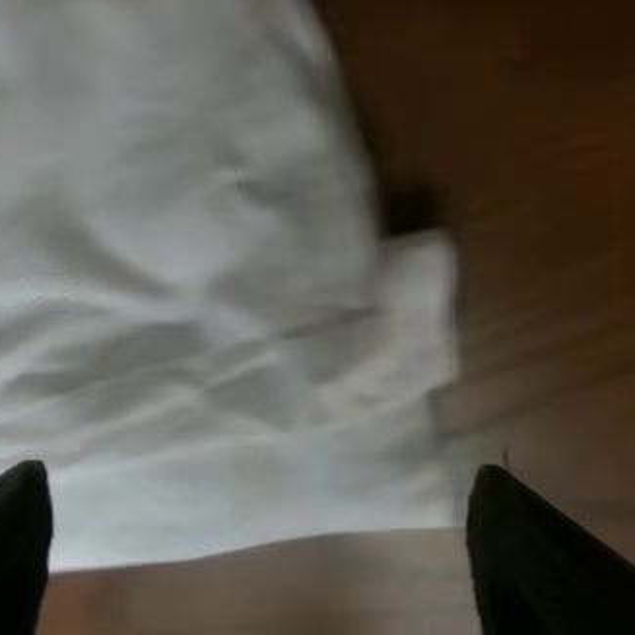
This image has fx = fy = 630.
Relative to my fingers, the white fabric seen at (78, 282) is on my left.
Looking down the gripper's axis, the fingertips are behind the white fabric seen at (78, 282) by 0.11 m.
